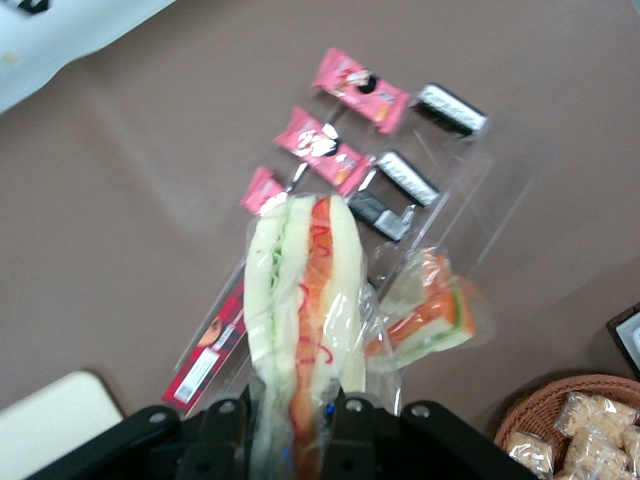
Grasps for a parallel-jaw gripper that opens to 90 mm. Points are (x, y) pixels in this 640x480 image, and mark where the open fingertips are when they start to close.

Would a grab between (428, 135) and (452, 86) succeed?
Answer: Yes

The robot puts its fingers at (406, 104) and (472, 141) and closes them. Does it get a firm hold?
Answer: Yes

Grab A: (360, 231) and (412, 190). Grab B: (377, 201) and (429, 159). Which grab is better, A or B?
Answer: B

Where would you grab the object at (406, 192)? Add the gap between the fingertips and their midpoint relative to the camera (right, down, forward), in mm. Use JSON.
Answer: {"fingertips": [[387, 195], [417, 163]], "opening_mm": 51, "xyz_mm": [92, -72, 454]}

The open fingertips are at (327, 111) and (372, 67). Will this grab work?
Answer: Yes

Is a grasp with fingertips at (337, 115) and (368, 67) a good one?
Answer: Yes

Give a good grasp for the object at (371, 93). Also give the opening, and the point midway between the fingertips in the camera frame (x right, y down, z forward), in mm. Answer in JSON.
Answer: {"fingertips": [[341, 120], [372, 67]], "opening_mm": 82, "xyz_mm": [44, -200, 523]}

